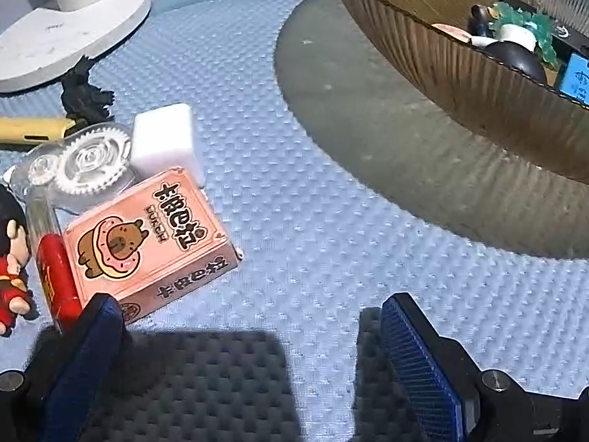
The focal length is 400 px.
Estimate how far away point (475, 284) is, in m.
0.12
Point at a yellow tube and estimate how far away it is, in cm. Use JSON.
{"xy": [24, 131], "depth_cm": 19.5}
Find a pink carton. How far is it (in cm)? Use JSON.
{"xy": [154, 239], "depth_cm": 13.0}
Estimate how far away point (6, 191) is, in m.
0.15
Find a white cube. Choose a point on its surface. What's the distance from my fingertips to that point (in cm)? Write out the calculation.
Where the fingertips would meet: pixel (249, 300), depth ≈ 12.9 cm
White cube: pixel (167, 136), depth ≈ 15.4 cm
Forward = object depth - fingertip depth = 15.4 - 12.9 = 2.5 cm
Right of the fingertips ≈ -3.2 cm
Down from the fingertips ≈ -5.8 cm
Distance = √(forward² + right² + down²) = √(2.5² + (-3.2)² + (-5.8)²) = 7.1 cm
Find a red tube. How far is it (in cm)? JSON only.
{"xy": [60, 278], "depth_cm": 12.7}
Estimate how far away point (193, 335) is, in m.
0.13
